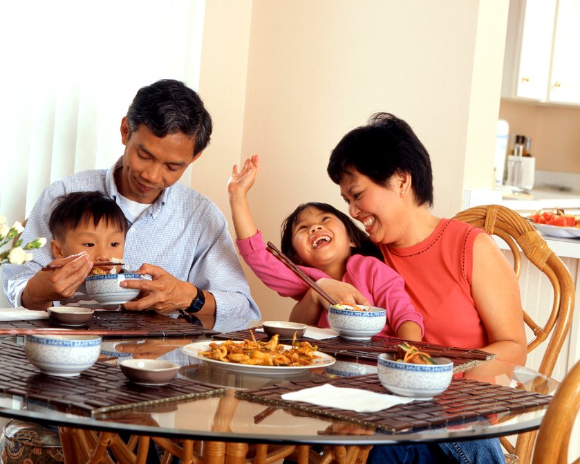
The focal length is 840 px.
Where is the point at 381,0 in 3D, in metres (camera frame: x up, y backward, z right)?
(0.74, -2.70, 0.29)

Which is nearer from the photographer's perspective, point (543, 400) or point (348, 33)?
point (543, 400)

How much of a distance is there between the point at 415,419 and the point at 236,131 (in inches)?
79.0

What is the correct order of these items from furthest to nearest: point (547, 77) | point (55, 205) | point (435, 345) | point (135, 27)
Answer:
point (547, 77) → point (135, 27) → point (55, 205) → point (435, 345)

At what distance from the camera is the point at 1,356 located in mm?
1338

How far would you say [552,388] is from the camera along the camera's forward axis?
1.45 m

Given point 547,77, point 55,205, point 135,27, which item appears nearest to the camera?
point 55,205

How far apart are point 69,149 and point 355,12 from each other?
1.03 metres

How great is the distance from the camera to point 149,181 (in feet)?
7.05

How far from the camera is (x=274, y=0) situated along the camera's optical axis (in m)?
2.94

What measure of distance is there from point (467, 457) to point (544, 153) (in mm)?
4472

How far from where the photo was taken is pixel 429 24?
8.53ft

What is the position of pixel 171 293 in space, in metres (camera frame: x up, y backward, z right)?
(-0.14, -1.88, -0.27)

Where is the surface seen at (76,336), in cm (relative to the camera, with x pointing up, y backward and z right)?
(-18, -143, -36)

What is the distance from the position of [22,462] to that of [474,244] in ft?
3.77

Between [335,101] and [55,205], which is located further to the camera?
[335,101]

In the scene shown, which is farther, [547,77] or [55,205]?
[547,77]

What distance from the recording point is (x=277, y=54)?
2946 mm

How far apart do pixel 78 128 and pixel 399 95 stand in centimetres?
99

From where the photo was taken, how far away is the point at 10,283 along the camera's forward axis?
2034 millimetres

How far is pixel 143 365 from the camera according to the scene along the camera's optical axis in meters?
1.22

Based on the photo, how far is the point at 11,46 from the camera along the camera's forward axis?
2.22 meters

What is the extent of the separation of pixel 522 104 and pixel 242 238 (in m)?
3.85
